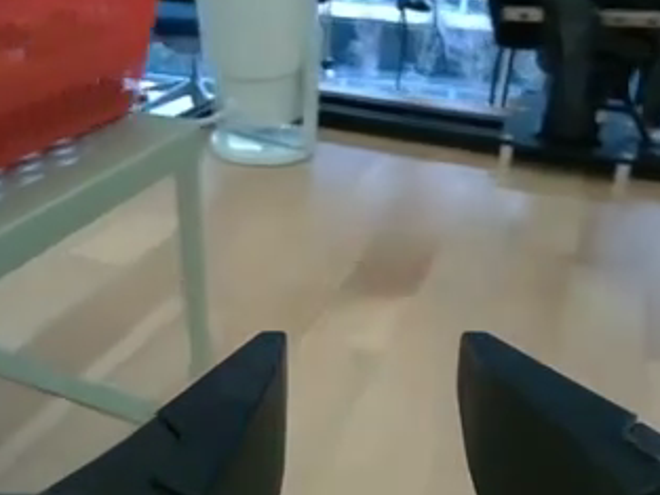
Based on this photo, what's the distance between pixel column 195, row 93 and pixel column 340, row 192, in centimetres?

26 centimetres

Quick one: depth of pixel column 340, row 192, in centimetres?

59 centimetres

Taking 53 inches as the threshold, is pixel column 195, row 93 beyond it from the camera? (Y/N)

N

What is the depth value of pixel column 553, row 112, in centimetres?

66 centimetres

